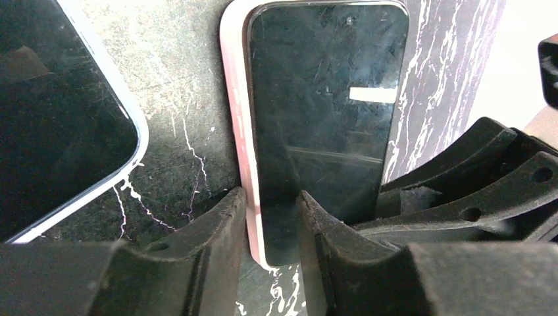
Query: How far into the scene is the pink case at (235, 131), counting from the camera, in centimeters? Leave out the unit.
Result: 13
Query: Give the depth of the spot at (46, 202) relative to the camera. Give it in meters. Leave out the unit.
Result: 0.08
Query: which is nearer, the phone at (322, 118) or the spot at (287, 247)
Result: phone at (322, 118)
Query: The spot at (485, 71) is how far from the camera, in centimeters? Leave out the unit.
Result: 49
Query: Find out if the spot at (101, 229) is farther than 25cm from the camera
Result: No.
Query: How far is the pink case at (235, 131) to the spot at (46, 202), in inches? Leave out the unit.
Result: 3
